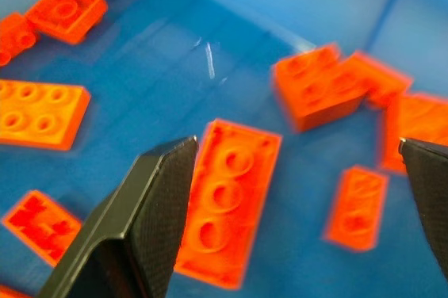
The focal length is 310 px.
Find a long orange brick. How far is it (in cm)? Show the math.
Location: (226, 200)
Endpoints: (202, 281), (246, 127)
Apparent span = sqrt((246 - 202)^2 + (281 - 127)^2) = 160 px
Real span: about 7.1 cm
Depth = focal length * real span / apparent span = 310 * 7.1 / 160 = 13.8 cm
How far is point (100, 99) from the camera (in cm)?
17.1
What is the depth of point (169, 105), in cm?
17.0
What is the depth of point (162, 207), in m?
0.07
